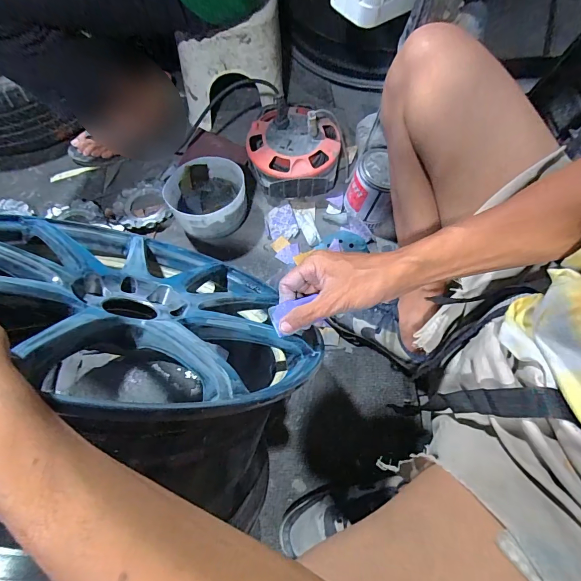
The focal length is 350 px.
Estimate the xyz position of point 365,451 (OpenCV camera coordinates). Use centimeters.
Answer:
(12.7, 27.1, 59.9)

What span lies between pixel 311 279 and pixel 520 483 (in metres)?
0.253

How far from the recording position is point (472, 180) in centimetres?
40.5

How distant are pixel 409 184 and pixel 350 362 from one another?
31.7 cm

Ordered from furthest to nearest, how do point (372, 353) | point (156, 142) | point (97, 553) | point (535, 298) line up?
point (156, 142)
point (372, 353)
point (535, 298)
point (97, 553)

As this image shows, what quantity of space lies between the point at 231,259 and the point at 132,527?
620 mm

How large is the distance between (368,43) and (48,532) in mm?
1002

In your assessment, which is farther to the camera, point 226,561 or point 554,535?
point 554,535

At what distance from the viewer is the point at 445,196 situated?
1.398 feet

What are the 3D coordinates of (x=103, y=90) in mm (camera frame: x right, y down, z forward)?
(-359, -384, 667)

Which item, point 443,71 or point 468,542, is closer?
point 468,542

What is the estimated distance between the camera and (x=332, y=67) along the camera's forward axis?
0.908m

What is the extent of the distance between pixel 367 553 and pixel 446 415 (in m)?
0.208

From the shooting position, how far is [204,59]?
28.29 inches

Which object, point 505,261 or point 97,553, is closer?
point 97,553

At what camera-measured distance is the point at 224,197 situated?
748 mm

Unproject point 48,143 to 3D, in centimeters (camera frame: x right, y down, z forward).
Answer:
(-55.7, -33.8, 79.9)

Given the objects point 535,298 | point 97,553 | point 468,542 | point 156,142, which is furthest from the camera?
point 156,142

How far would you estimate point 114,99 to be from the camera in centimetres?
69.2

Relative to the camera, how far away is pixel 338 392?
0.616 metres

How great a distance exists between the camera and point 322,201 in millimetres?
773

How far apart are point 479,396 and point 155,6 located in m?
0.760

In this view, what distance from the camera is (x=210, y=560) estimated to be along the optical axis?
13.7 cm
